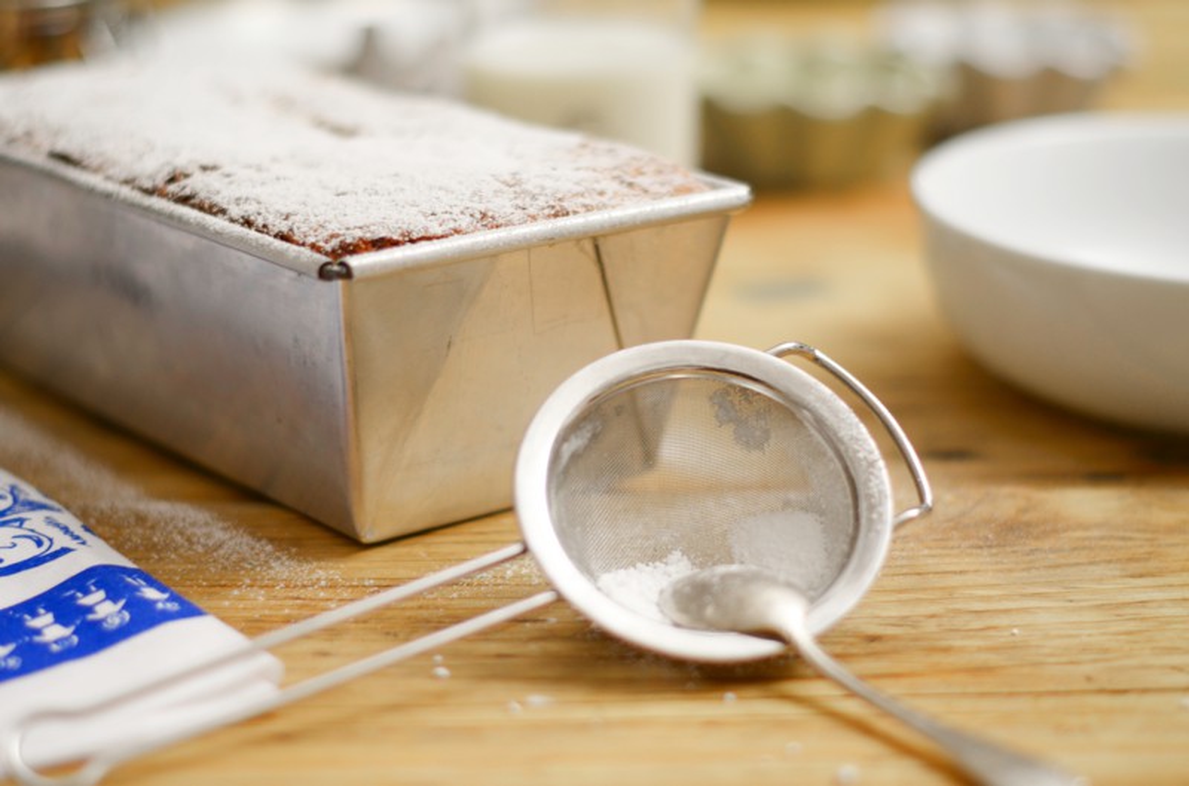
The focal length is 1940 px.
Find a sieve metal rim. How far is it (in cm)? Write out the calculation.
Pixel: (726, 364)
Opposite edges: (517, 474), (889, 510)
Size in pixels = √((889 − 517)² + (510 − 474)²) = 374 px
True size ≈ 7.5 cm
Depth = focal length × true size ÷ size in pixels = 1940 × 7.5 ÷ 374 = 38.9 cm
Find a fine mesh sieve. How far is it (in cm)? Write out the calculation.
Pixel: (706, 485)
Opposite edges: (516, 476), (926, 491)
Size in pixels = √((926 − 516)² + (491 − 476)²) = 410 px
True size ≈ 8.6 cm
Depth = focal length × true size ÷ size in pixels = 1940 × 8.6 ÷ 410 = 40.7 cm
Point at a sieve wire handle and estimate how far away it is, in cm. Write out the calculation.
Pixel: (883, 419)
Opposite edges: (800, 342), (932, 508)
Size in pixels = √((932 − 800)² + (508 − 342)²) = 212 px
True size ≈ 4.5 cm
Depth = focal length × true size ÷ size in pixels = 1940 × 4.5 ÷ 212 = 41.2 cm
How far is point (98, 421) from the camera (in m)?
0.515
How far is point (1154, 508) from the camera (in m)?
0.455
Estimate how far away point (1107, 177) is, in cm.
57.9
